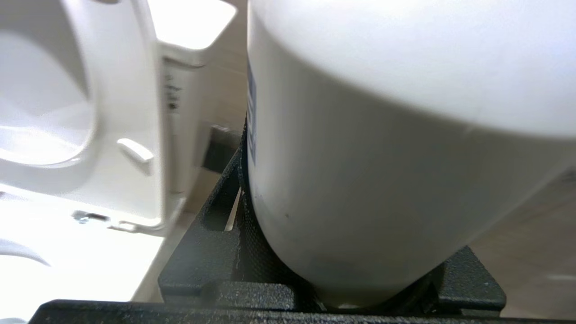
I need to know which is nearer the camera, the point at [74, 253] or the point at [176, 47].
point at [176, 47]

i need the depth for the point at [125, 282]
I need it in centimeters.
44.6

Say the depth of the point at [61, 151]. I need it in centimeters.
41.1

How far into the scene is the point at [183, 123], counting from the camera in centimeters?
40.8

What depth does the camera see the point at [543, 281] at in centimeters?
106.7

